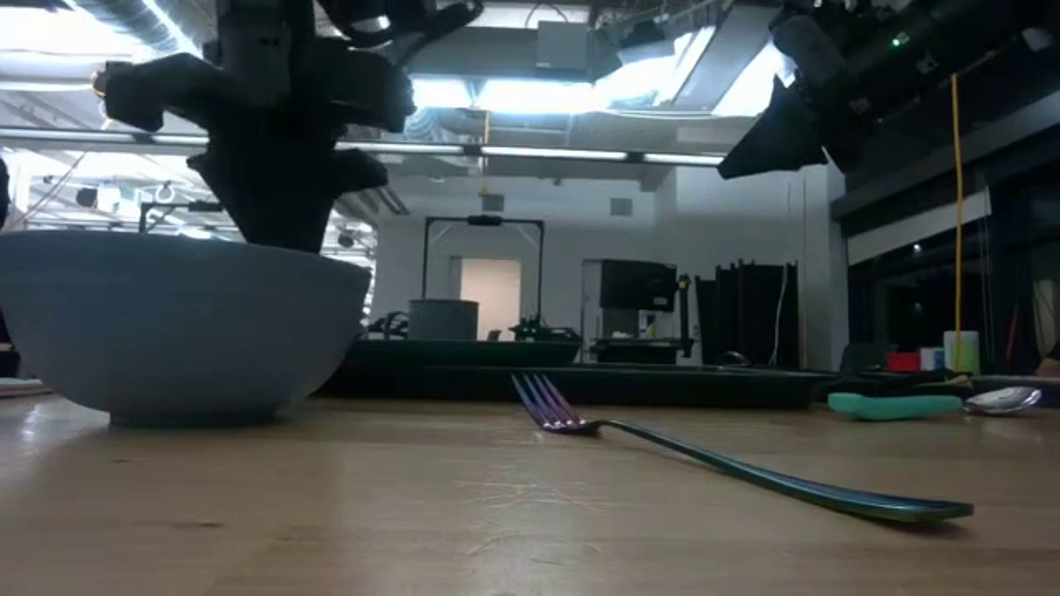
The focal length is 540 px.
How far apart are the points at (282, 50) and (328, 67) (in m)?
0.03
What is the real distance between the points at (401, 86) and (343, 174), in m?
0.07
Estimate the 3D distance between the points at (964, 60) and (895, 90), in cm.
4.2
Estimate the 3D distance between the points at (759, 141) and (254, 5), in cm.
35.0
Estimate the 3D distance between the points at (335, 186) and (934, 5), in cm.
39.9
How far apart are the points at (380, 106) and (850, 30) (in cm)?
31.7
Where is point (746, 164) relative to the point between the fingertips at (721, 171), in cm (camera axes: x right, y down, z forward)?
1.2, 0.0, -2.1
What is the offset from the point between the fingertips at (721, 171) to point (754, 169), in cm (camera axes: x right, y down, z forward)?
2.2, 0.1, -1.2
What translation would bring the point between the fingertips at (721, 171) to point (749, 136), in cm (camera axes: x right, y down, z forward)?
1.3, -2.1, -2.4
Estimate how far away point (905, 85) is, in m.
0.36
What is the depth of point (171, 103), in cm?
24.2
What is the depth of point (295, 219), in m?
0.35
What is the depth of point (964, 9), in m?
0.33
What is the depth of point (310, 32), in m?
0.34
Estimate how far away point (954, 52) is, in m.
0.34
